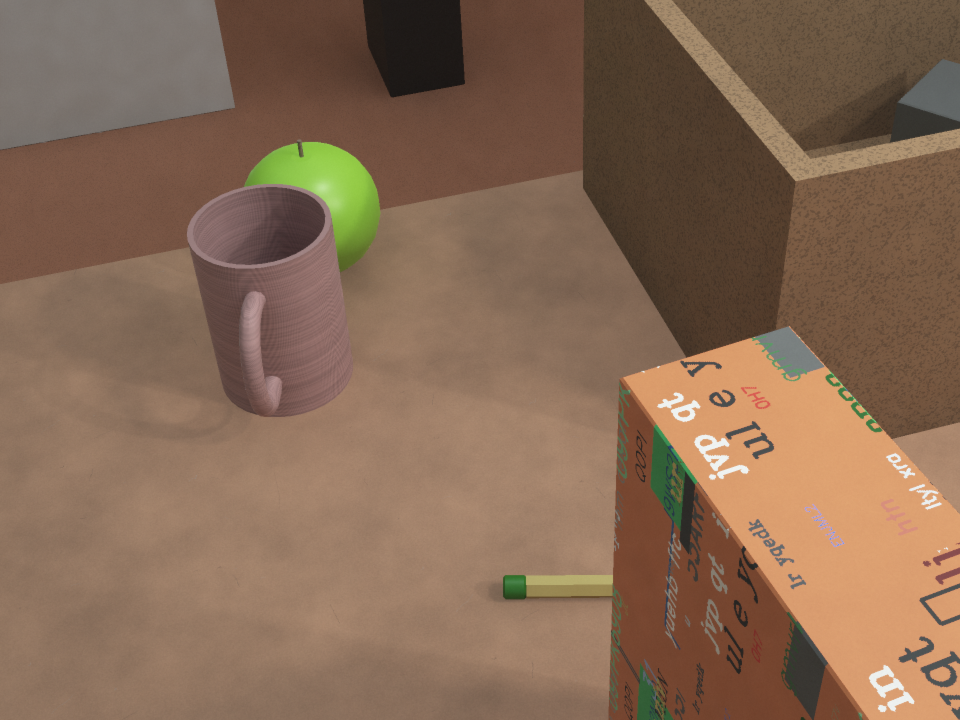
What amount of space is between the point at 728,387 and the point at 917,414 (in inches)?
11.91

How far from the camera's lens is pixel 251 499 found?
2.119ft

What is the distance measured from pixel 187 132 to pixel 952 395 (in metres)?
2.145

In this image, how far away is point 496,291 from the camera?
2.490ft

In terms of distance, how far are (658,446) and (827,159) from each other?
21.8cm

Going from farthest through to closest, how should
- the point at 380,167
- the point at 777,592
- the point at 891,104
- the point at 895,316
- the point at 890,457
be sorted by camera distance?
the point at 380,167
the point at 891,104
the point at 895,316
the point at 890,457
the point at 777,592

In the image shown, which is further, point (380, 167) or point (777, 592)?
point (380, 167)

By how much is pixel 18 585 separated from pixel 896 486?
423 millimetres

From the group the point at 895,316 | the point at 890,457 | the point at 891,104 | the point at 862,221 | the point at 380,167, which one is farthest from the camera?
the point at 380,167

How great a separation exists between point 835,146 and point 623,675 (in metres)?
0.487

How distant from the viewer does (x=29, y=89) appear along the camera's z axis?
2496 mm

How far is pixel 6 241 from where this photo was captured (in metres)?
2.334

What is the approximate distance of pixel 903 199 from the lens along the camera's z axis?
554 mm

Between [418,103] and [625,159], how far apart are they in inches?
76.29

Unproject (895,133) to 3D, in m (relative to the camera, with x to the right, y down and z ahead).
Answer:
(0.248, -0.135, 0.785)

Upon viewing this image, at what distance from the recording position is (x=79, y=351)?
0.736 meters

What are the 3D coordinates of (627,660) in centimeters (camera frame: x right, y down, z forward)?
(5.2, 10.6, 46.3)

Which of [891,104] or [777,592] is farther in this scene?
[891,104]

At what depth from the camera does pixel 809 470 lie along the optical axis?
358mm

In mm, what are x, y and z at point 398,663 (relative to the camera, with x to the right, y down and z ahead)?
(-35, 131, 570)

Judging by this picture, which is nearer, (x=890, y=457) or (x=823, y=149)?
(x=890, y=457)

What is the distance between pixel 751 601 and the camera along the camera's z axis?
343mm

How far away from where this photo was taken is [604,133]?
0.765 m
